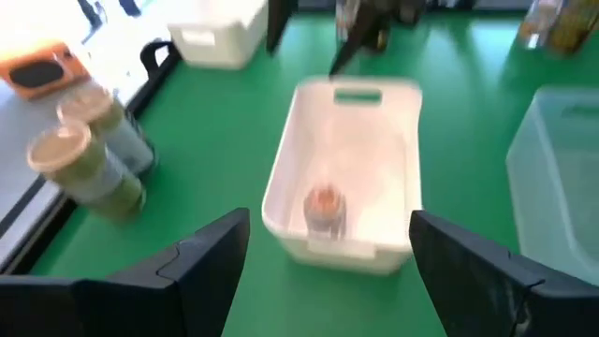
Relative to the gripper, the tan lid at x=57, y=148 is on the left.
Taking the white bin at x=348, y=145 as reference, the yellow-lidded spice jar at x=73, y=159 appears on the left side in the photo.
